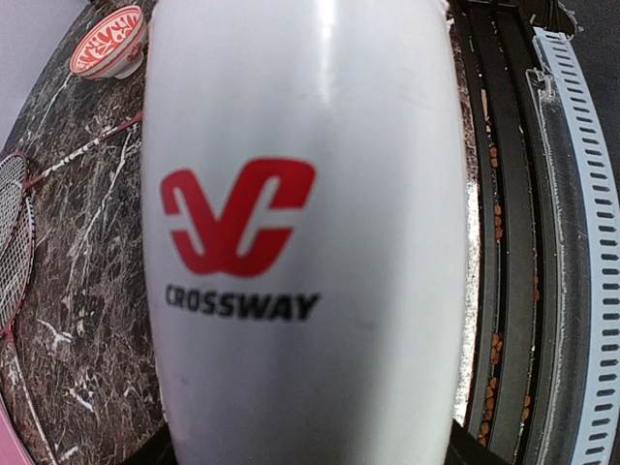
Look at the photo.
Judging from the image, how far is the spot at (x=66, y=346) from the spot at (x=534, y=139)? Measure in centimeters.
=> 45.8 cm.
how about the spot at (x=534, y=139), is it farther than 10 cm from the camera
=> Yes.
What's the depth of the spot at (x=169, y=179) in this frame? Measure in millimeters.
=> 51 mm.
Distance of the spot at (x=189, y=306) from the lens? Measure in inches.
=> 2.0 in.
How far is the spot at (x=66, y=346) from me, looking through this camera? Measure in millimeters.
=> 259 mm.
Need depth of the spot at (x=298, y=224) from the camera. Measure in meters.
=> 0.047 m.
